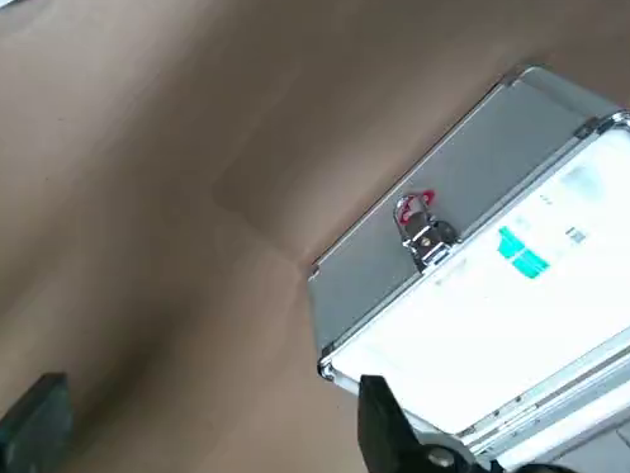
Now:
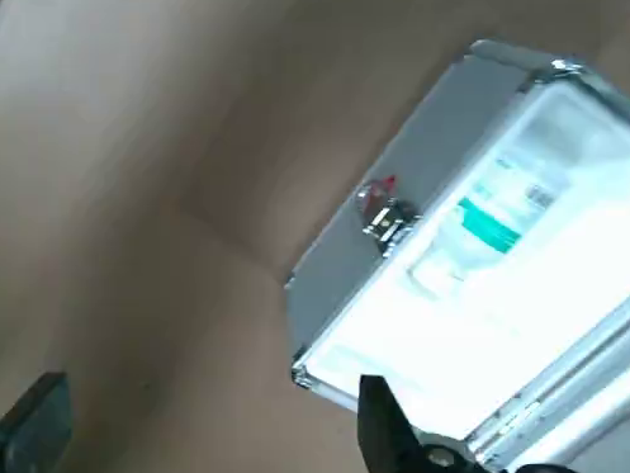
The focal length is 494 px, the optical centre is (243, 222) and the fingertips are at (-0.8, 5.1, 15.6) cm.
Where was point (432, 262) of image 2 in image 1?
[463, 279]
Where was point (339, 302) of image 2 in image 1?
[370, 309]
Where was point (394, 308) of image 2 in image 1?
[421, 317]
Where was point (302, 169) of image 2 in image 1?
[338, 170]
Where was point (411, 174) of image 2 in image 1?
[452, 194]
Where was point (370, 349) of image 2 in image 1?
[393, 350]
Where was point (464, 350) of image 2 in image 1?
[477, 356]
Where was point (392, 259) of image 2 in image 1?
[428, 276]
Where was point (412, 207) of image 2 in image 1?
[453, 229]
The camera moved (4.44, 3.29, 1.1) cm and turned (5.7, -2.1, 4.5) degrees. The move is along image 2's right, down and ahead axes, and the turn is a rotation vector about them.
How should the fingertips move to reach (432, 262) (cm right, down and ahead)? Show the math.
In image 1: (463, 279)
Lens distortion: small
Without the rotation = (463, 279) rotated by (-5.7, 2.1, -4.5) degrees = (495, 312)
Disparity in x = 495 - 432 = 63 px
Pixels from centre = 495 - 243 = 252 px
Depth = (focal length × move right - pixels from centre × move ahead) / disparity = (494 × 4.44 - 252 × 1.1) / 63 = (2193.36 - 277.2) / 63 = 1916.16 / 63 = 30.4 cm
Right of the camera = (x - centre x) × depth / focal length = (432 - 243) × 30.4 / 494 = 11.6 cm
Down from the camera = (y - centre y) × depth / focal length = (262 - 222) × 30.4 / 494 = 2.5 cm
From the fingertips = (right, down, depth) - fingertips = (11.6, 2.5, 30.4) - (-0.8, 5.1, 15.6) = (12.4, -2.6, 14.8) cm
Would the fingertips close on that exact spot? no
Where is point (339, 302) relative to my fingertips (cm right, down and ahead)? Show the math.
In image 1: (370, 309)
Lens distortion: small
Without the rotation = (370, 309) rotated by (-5.7, 2.1, -4.5) degrees = (401, 350)
Disparity in x = 401 - 339 = 62 px
Pixels from centre = 401 - 243 = 158 px
Depth = (focal length × move right - pixels from centre × move ahead) / disparity = (494 × 4.44 - 158 × 1.1) / 62 = (2193.36 - 173.8) / 62 = 2019.56 / 62 = 32.6 cm
Right of the camera = (x - centre x) × depth / focal length = (339 - 243) × 32.6 / 494 = 6.3 cm
Down from the camera = (y - centre y) × depth / focal length = (302 - 222) × 32.6 / 494 = 5.3 cm
From the fingertips = (right, down, depth) - fingertips = (6.3, 5.3, 32.6) - (-0.8, 5.1, 15.6) = (7.1, 0.2, 17.0) cm
Would the fingertips close on that exact spot? no
